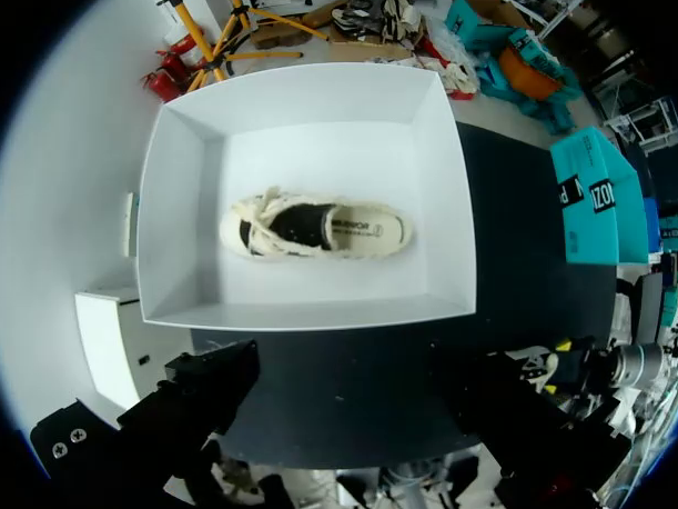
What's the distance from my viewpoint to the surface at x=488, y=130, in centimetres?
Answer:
Maybe 35.5cm.
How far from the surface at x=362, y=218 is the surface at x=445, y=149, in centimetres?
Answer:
Best guess: 14.5cm.
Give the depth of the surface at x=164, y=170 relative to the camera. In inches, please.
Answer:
Looks like 9.7in.
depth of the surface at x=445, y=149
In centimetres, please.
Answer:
Looks like 23.7cm.
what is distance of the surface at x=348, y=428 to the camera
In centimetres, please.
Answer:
Its depth is about 33.6cm.
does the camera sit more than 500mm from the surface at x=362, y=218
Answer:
no
